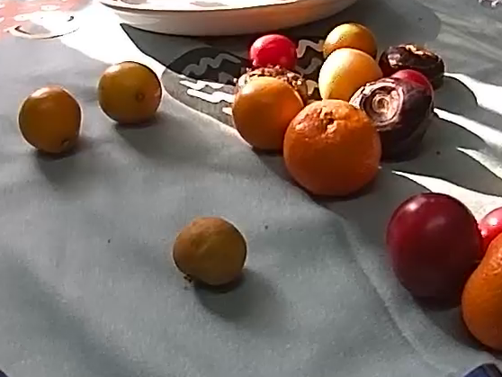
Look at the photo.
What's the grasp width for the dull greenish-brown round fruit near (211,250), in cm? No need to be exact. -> roughly 3 cm
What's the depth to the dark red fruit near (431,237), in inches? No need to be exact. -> roughly 8 in
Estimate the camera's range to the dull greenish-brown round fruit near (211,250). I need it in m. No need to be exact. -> roughly 0.21 m
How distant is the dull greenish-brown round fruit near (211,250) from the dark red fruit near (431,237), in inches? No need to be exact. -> roughly 3 in
